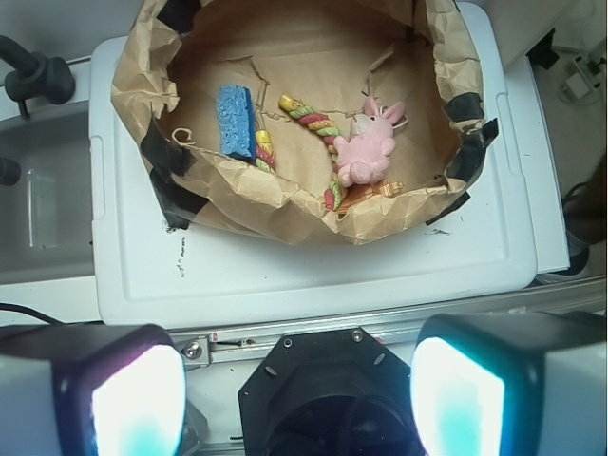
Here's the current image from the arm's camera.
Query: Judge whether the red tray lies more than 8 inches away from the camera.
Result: I can't find the red tray in this picture.
Query: how far away is point (17, 233) from the camera in this shot
A rough figure will do.
Result: 12 inches
Query: Give the pixel coordinates of the blue sponge.
Result: (235, 122)
Query: Where in the image can you see the pink bunny?
Result: (370, 147)
